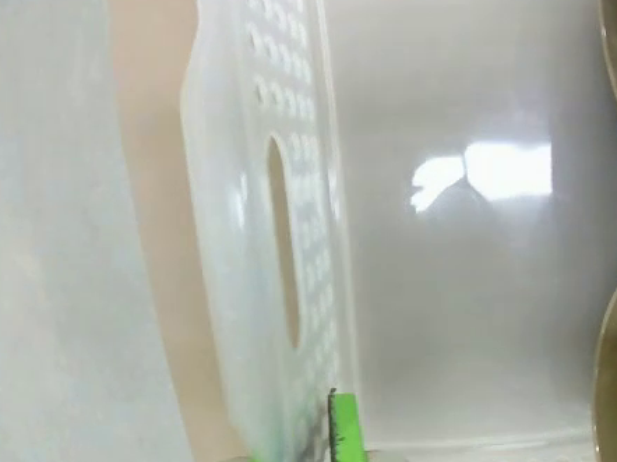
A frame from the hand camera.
### Along the optical axis, what's the offset from the basket at (264, 214) to the point at (425, 39)? Use cm.
6.2 centimeters

### Camera distance of the point at (429, 253)? Use cm.
17.7 centimeters

### Which one is farther, camera-wise: the point at (97, 272) or the point at (533, 95)?
the point at (97, 272)

